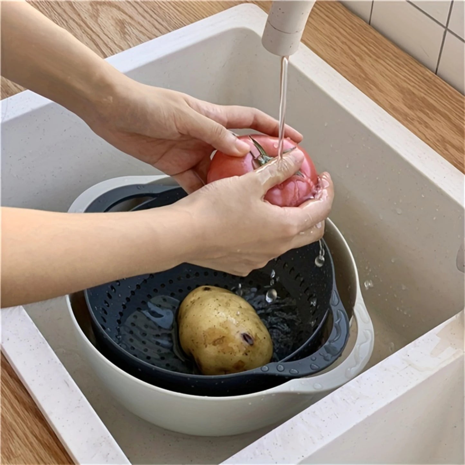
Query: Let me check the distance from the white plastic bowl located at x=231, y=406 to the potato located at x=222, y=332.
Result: 8.9 cm
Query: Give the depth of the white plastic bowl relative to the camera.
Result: 80.0 cm
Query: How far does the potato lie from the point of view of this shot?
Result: 87.2 cm
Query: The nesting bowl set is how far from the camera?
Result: 92.0 cm
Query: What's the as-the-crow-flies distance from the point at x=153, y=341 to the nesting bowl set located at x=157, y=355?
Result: 1.8 cm
